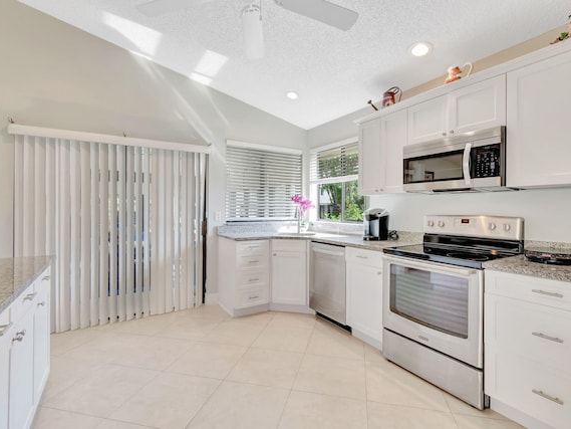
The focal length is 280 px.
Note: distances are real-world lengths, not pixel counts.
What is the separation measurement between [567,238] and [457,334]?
0.96 m

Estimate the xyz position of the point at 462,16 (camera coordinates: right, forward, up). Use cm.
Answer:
(121, 186, 135)

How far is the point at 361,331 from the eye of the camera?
257 centimetres

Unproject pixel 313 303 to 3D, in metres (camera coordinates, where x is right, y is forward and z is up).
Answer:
(0.33, 3.18, -1.01)

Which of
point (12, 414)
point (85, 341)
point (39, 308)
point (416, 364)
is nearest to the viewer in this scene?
point (12, 414)

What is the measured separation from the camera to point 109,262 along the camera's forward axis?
10.2 ft

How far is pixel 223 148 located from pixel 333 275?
2.17 m

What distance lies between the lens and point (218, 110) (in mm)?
3717

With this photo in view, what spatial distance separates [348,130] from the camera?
3.55 meters

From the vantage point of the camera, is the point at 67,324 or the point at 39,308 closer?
the point at 39,308

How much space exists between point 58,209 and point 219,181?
5.40 ft

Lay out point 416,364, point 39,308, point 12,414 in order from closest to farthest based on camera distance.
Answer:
point 12,414 → point 39,308 → point 416,364

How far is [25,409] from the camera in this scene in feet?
4.70

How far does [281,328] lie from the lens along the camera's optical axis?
2.95 metres

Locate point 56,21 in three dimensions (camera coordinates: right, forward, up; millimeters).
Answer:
(-2263, 2916, 1916)

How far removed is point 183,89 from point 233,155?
97 cm

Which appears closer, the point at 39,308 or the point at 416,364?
the point at 39,308

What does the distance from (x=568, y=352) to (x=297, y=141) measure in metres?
3.63

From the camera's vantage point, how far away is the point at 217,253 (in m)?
3.72

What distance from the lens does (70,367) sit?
2.26m

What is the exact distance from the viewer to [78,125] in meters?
3.00

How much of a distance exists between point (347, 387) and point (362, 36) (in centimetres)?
263

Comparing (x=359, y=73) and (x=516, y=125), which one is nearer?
(x=516, y=125)
